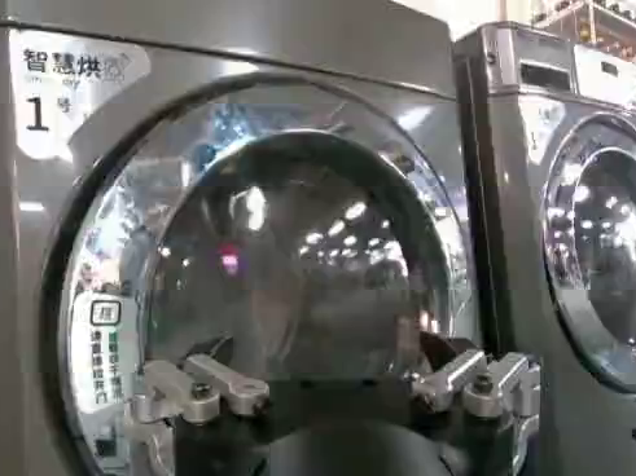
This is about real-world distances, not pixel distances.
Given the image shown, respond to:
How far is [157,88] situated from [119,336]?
0.245 meters

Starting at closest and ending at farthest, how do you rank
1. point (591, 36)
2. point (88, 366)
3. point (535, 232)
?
point (88, 366), point (535, 232), point (591, 36)

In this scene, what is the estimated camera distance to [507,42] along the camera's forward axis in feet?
2.460

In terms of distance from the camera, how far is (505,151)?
0.739m

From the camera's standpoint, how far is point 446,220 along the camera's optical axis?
25.11 inches

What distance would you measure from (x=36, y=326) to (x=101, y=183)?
0.142m

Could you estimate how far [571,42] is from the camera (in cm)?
85.0

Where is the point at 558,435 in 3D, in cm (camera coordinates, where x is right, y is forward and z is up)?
(40.1, 70.6, -32.8)

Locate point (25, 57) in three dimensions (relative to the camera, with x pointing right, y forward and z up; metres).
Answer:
(-0.260, 0.376, 0.161)

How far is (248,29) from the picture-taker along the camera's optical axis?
484mm

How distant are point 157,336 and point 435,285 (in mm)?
383

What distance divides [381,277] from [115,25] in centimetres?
43.1

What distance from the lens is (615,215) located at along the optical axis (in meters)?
0.944

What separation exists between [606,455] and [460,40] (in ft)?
2.569

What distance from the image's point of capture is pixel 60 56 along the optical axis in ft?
1.272

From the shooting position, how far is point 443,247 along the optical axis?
2.017 feet

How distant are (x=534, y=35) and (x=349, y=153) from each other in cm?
49.5

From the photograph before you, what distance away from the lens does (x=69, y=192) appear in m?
0.390

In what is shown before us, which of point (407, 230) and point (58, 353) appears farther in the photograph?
point (407, 230)

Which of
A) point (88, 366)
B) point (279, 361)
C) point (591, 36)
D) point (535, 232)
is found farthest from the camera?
point (591, 36)

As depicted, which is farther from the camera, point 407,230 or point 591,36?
point 591,36

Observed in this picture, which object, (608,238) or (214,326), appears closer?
(214,326)

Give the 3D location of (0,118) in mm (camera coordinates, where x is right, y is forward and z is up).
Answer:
(-279, 371, 105)
